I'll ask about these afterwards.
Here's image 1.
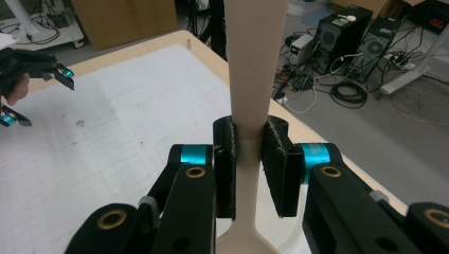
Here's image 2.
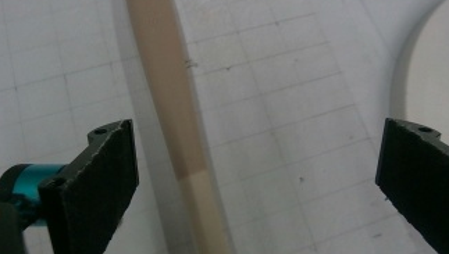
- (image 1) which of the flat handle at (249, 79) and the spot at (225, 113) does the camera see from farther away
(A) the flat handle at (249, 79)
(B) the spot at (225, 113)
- B
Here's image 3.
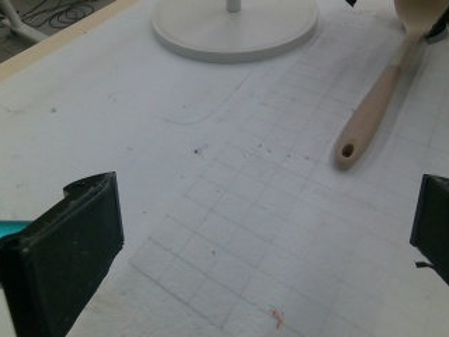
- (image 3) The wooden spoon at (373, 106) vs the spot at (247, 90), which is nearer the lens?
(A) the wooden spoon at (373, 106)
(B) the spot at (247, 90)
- A
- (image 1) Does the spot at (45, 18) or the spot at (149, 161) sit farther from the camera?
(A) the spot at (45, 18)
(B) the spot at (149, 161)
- A
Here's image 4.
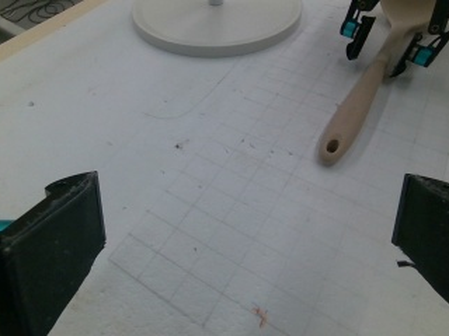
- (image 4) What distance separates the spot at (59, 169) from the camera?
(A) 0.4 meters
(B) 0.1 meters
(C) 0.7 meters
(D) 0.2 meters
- D
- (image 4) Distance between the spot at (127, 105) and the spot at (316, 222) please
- 0.2 meters.
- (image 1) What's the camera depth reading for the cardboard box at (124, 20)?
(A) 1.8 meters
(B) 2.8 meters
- A
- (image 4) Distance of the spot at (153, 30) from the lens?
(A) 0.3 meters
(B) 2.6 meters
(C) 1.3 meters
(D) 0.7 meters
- A
